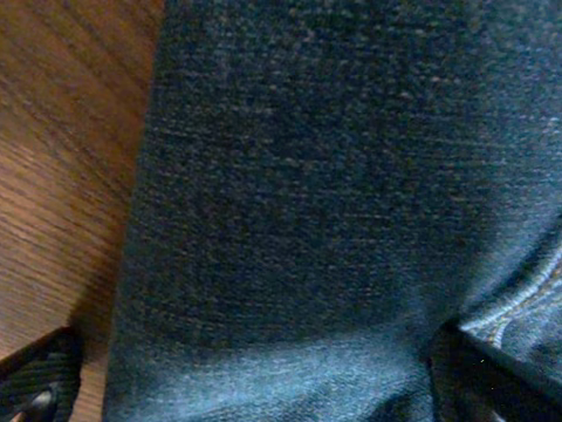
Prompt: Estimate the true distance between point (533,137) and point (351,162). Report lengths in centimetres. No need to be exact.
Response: I get 4 cm.

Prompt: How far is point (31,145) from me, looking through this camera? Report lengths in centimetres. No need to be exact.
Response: I'd say 8 cm.

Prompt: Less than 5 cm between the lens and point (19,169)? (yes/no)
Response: no

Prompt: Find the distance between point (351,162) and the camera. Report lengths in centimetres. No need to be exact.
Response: Its depth is about 8 cm.

